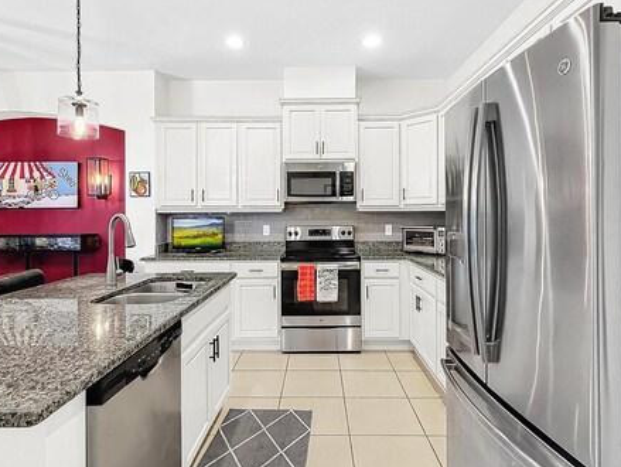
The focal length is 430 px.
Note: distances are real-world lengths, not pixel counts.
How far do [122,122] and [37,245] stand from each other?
1.96 metres

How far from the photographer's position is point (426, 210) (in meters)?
4.21

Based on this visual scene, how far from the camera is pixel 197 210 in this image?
14.7 feet

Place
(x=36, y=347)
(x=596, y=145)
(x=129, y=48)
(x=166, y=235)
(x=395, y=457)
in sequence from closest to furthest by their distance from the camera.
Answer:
(x=596, y=145)
(x=36, y=347)
(x=395, y=457)
(x=129, y=48)
(x=166, y=235)

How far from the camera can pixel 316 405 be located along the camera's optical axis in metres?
3.05

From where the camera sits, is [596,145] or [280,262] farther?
[280,262]

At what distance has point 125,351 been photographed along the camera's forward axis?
1312 millimetres

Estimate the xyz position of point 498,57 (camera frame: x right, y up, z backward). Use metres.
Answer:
(1.44, 1.35, -3.15)

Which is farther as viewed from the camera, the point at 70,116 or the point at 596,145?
the point at 70,116

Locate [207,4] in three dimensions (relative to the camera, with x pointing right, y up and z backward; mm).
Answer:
(-735, 1635, -2972)

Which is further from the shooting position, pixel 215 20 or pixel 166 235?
pixel 166 235

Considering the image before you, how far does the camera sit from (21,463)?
975mm

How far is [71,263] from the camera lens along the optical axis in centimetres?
559

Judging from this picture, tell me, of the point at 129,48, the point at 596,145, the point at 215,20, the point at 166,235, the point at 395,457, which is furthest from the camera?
the point at 166,235

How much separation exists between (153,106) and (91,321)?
130 inches

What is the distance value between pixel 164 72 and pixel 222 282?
292 cm

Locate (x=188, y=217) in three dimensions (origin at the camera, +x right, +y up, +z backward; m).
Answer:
(-1.30, 0.19, -4.61)

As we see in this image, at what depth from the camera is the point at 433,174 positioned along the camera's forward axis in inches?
162

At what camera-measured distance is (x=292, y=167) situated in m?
4.36

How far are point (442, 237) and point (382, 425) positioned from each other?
6.06 feet

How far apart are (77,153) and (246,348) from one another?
342cm

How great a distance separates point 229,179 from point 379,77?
1966mm

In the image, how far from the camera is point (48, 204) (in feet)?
18.0
